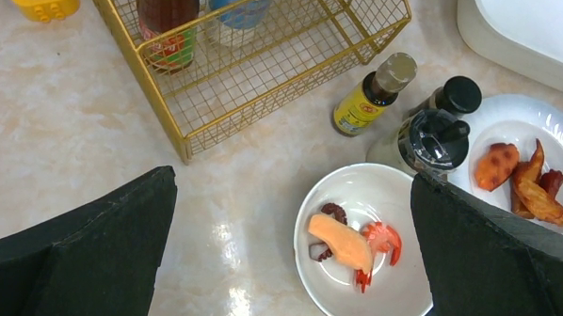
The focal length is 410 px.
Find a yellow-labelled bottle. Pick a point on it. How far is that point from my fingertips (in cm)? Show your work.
Where the fingertips would meet: pixel (289, 180), depth ≈ 14.9 cm
Yellow-labelled bottle: pixel (372, 96), depth ≈ 38.4 cm
Ahead = object depth − fingertip depth = 38.4 − 14.9 = 23.5 cm
Right of the fingertips ≈ 7.8 cm
Down from the fingertips ≈ -4.8 cm
Straight-line distance = √(ahead² + right² + down²) = √(23.5² + 7.8² + (-4.8)²) = 25.2 cm
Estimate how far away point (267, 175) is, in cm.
45.5
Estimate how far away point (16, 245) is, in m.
0.078
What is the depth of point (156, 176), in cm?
13.3
